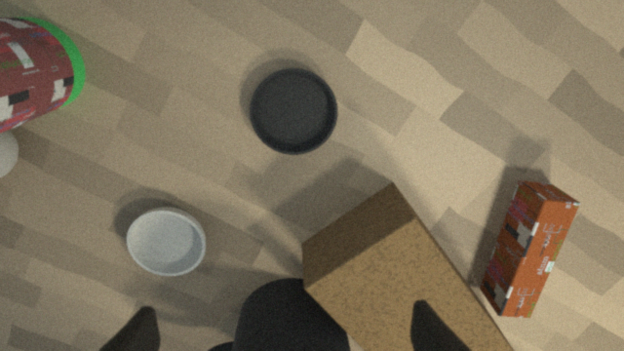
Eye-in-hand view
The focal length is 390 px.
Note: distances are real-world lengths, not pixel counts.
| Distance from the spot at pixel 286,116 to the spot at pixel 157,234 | 139 mm |
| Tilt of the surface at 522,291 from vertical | 90° |
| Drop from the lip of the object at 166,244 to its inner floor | 10 mm |
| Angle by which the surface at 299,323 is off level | 89° |
